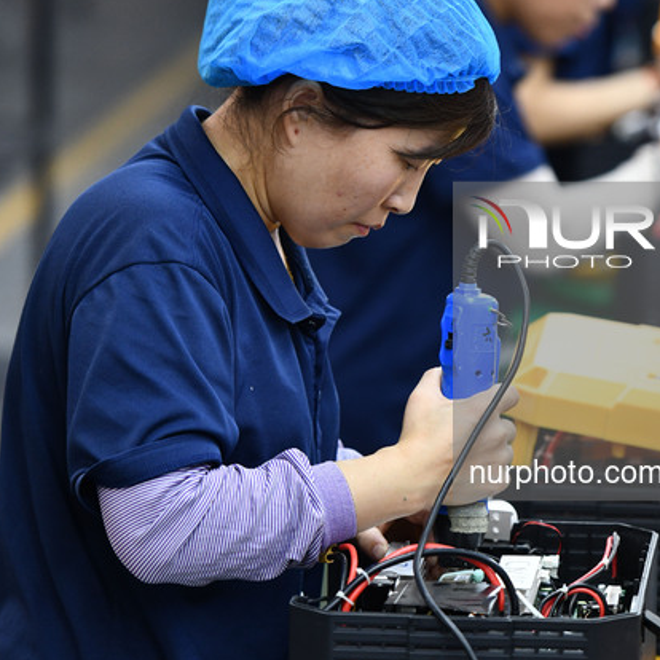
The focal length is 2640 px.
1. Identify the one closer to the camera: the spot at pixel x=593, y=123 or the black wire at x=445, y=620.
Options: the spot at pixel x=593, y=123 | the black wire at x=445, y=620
the black wire at x=445, y=620
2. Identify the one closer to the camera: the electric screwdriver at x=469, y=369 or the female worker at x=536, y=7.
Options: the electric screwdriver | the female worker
the electric screwdriver
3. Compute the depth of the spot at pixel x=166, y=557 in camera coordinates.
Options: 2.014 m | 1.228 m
2.014 m
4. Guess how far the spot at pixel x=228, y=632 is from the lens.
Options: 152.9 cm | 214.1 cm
214.1 cm
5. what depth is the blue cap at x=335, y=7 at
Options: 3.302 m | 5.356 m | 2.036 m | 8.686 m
2.036 m
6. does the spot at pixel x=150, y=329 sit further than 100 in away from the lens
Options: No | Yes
No
